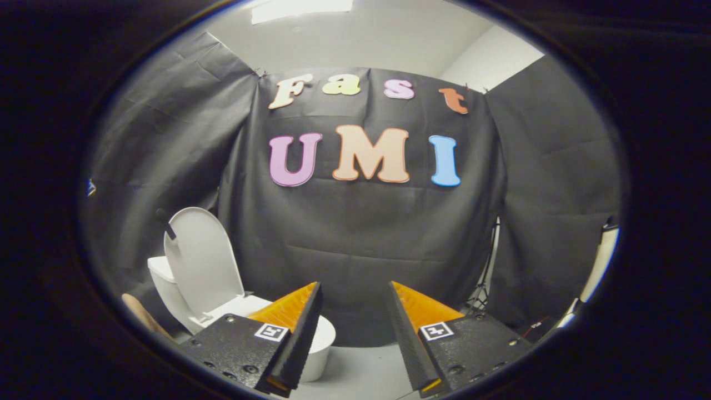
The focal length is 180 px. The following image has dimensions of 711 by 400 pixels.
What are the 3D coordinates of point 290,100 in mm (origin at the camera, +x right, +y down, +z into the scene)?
(-363, -618, 725)

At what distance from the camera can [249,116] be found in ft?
2.297

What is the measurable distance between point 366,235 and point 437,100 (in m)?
0.866

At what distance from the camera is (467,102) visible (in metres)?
0.735

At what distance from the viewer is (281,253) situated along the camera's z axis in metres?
0.671

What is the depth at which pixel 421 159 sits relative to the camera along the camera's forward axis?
71.4 cm

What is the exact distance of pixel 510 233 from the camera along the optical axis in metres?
0.631

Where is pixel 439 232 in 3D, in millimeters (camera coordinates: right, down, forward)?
(326, 133, 682)

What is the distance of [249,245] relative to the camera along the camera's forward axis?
669 mm

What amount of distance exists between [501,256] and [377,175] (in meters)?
0.785

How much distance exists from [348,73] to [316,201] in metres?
0.846

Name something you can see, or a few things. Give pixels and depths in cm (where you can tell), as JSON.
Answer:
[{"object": "toilet", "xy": [244, 311]}, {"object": "tripod leg", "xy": [482, 294]}, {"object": "tank", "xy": [161, 272]}, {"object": "black cloth wall", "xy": [355, 244], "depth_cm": 67.9}]

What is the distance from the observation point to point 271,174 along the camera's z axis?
0.702m

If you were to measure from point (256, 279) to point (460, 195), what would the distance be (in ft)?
3.374

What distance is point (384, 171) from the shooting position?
704 mm
